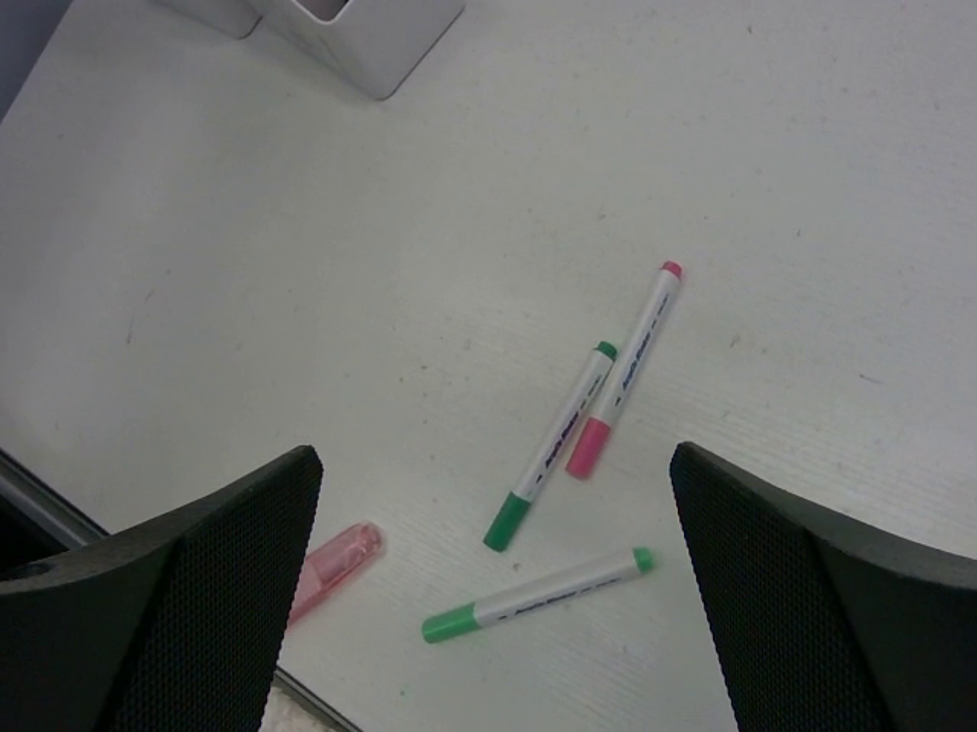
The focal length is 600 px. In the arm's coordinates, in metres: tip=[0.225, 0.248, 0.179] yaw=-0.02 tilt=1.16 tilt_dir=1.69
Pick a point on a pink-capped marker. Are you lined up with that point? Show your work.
Pink-capped marker: at (632, 357)
Going straight down, the gripper lands at: (600, 491)
Gap right in the picture ≈ 0.021 m
Gap up in the picture ≈ 0.066 m
Picture right, in the arm's axes = (cos(yaw), sin(yaw)) = (cos(-0.02), sin(-0.02)) = (1.000, -0.020)
Picture up, in the arm's axes = (-sin(yaw), cos(yaw)) = (0.020, 1.000)
Move = gap right × picture right + gap up × picture up = 0.021 × (1.000, -0.020) + 0.066 × (0.020, 1.000) = (0.022, 0.066) m
Target = tip + move = (0.225, 0.248) + (0.022, 0.066) = (0.247, 0.314) m
Length of the move = √(0.022² + 0.066²) = 0.070 m
Lined up (within 0.02 m)? 0.070 ≥ 0.02, so no
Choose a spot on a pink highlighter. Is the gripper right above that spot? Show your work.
Pink highlighter: at (347, 552)
Going straight down, the gripper lands at: (600, 491)
Gap right in the picture ≈ -0.138 m
Gap up in the picture ≈ -0.031 m
Picture right, in the arm's axes = (cos(yaw), sin(yaw)) = (cos(-0.02), sin(-0.02)) = (1.000, -0.020)
Picture up, in the arm's axes = (-sin(yaw), cos(yaw)) = (0.020, 1.000)
Move = gap right × picture right + gap up × picture up = -0.138 × (1.000, -0.020) + (-0.031) × (0.020, 1.000) = (-0.139, -0.028) m
Target = tip + move = (0.225, 0.248) + (-0.139, -0.028) = (0.086, 0.220) m
Length of the move = √((-0.139)² + (-0.028)²) = 0.142 m
Lined up (within 0.02 m)? 0.142 ≥ 0.02, so no
